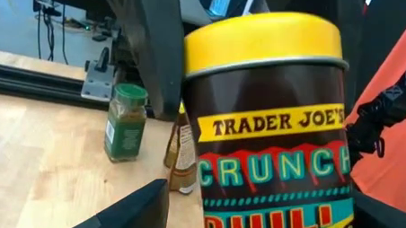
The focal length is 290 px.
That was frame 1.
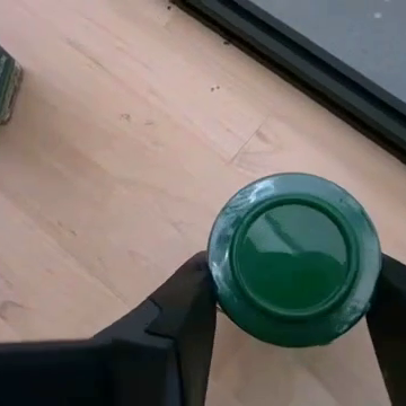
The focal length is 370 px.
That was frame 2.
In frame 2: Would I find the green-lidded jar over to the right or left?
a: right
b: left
a
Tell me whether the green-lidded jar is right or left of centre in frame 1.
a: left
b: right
a
